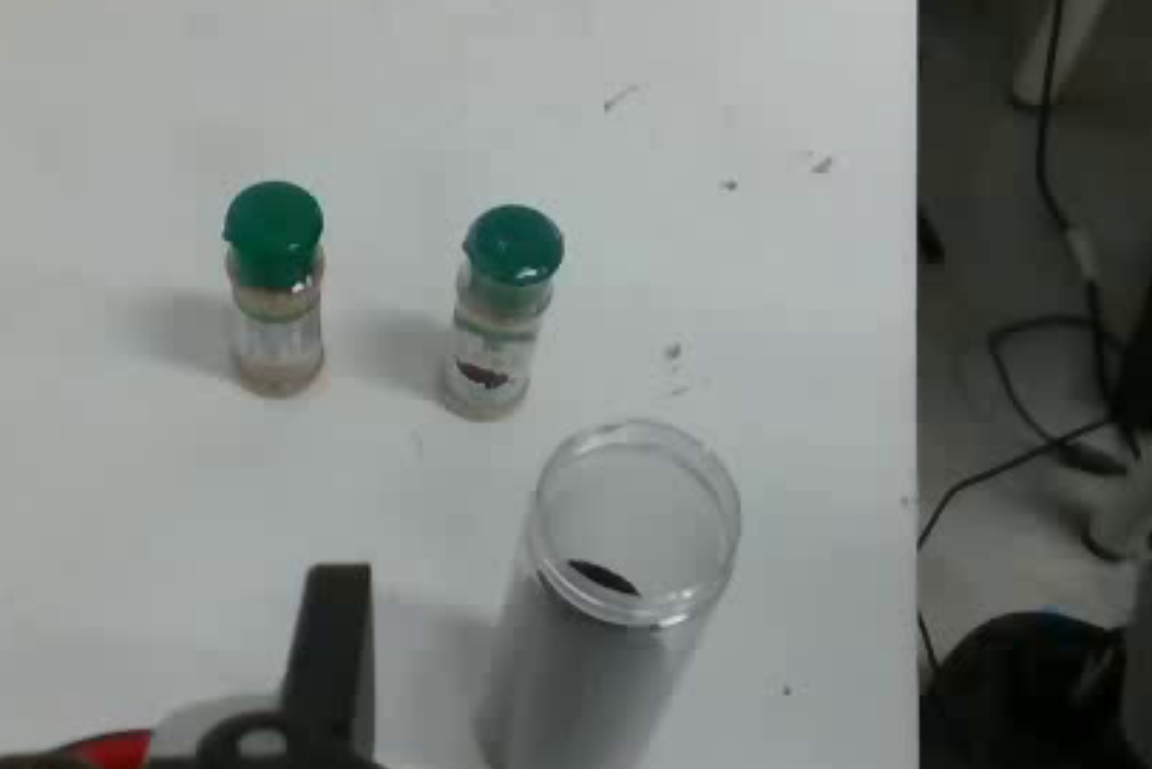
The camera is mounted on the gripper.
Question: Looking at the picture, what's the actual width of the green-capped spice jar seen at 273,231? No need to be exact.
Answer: 3 cm.

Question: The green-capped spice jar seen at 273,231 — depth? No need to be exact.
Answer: 64 cm.

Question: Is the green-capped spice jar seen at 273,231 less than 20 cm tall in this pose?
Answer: Yes.

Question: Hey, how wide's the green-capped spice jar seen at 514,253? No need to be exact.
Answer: 3 cm.

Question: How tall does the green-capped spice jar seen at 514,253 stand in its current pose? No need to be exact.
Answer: 10 cm.

